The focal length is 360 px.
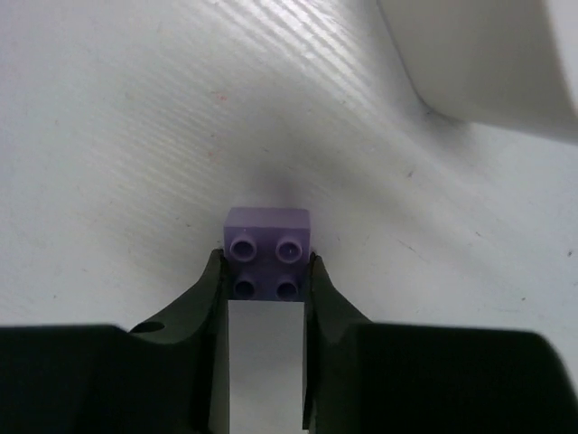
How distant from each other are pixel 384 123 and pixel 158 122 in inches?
3.28

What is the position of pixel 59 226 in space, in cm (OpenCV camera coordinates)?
(-9.4, 0.2, 14.4)

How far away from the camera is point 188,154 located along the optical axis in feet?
0.44

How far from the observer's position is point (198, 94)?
0.13 meters

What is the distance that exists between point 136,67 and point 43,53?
0.104 ft

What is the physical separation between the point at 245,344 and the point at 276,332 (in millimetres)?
17

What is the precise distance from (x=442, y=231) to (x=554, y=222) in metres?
0.05

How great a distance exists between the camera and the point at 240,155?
0.13 meters

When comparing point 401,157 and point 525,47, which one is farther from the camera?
point 401,157

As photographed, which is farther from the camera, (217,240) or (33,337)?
(217,240)

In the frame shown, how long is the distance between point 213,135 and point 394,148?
0.224 feet

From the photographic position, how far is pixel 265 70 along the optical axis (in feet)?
0.41

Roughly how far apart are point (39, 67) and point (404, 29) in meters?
0.12

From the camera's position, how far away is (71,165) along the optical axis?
135mm

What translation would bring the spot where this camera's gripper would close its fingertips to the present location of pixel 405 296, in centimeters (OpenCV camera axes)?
(5.8, 1.6, 0.9)

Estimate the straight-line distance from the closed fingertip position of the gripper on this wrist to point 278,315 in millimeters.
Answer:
28

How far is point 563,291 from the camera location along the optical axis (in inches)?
6.25

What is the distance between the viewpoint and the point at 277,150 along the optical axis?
0.13 meters

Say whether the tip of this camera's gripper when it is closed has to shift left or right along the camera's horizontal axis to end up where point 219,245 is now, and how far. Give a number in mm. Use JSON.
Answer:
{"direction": "left", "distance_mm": 23}

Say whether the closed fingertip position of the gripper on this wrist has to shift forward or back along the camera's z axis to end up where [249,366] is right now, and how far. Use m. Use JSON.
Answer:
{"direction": "forward", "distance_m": 0.022}

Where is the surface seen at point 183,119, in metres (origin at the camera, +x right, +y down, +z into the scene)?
(-0.039, -0.038, 0.129)

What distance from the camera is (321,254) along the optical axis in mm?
150

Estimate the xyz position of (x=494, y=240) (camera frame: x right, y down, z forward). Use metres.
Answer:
(0.087, 0.007, 0.149)

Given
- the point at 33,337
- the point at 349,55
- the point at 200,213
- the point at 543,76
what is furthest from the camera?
the point at 200,213

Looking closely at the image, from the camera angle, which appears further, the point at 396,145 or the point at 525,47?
the point at 396,145

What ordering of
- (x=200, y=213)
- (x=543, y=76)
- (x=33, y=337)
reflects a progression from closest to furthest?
(x=33, y=337) → (x=543, y=76) → (x=200, y=213)

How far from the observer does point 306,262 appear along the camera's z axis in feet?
0.42
